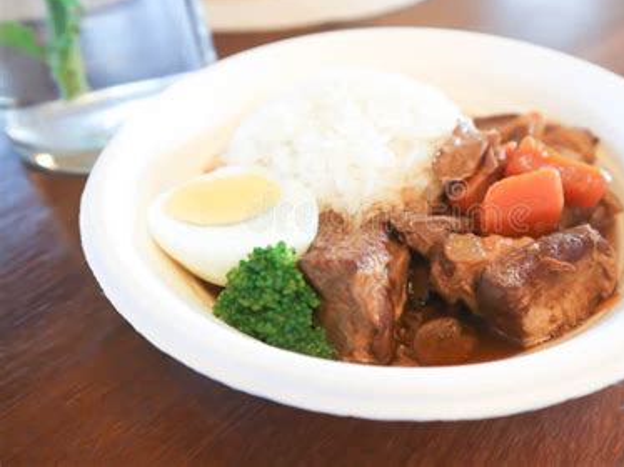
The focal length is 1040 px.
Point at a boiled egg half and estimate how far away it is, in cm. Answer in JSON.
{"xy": [231, 219], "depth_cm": 32.8}
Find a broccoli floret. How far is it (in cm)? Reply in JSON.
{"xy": [274, 302], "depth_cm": 30.2}
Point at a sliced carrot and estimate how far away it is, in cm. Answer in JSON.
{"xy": [571, 172], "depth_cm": 35.7}
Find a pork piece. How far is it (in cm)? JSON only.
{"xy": [357, 286], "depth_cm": 30.4}
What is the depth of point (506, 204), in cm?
34.7
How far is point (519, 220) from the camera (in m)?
0.35
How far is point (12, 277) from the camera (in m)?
0.35
